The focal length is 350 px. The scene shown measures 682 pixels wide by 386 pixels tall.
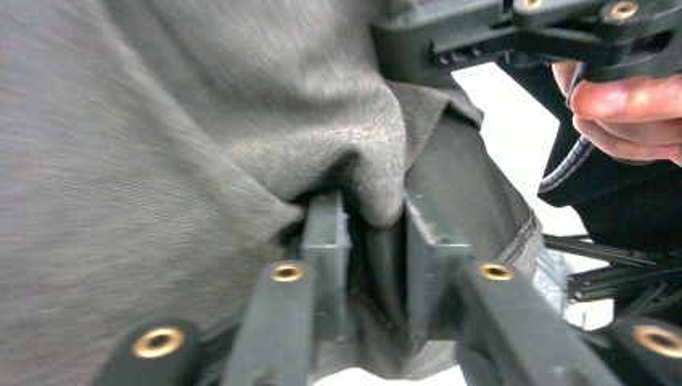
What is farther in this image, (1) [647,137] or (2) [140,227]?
(1) [647,137]

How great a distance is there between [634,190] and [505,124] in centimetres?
102.0

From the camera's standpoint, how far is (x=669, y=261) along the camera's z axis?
1024mm

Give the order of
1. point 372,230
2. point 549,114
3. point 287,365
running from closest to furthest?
point 287,365 < point 372,230 < point 549,114

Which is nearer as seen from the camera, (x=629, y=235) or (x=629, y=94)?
(x=629, y=94)

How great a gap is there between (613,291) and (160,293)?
4.662ft

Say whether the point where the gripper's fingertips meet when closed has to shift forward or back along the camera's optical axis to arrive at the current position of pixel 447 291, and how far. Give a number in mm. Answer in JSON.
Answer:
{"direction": "back", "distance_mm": 38}

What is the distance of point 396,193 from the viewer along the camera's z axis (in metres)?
0.091

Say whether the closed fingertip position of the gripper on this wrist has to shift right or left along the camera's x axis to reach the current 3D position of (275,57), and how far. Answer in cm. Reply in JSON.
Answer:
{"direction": "left", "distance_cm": 2.8}

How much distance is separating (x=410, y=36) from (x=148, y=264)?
115mm

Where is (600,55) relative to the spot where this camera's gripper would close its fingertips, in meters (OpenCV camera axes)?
(0.079, -0.054, 0.006)

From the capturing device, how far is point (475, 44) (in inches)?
5.14

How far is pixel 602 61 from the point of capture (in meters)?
0.120

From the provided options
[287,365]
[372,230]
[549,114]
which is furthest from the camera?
[549,114]

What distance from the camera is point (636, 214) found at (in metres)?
1.071

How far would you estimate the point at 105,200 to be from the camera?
92mm

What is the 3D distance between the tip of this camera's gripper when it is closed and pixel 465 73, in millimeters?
300

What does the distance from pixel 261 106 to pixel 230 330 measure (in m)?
0.059

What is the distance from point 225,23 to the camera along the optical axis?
0.302 feet

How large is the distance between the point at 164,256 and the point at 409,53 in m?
0.109

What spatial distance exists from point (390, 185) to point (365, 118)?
0.77 inches

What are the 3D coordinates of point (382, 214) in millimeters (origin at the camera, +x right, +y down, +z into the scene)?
(11, 6, 90)

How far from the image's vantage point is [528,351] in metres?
0.050

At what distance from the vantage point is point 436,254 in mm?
74

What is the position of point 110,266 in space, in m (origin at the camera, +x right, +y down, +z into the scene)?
(-0.062, 0.020, 0.093)

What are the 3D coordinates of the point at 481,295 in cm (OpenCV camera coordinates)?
(2.5, 1.8, 6.1)
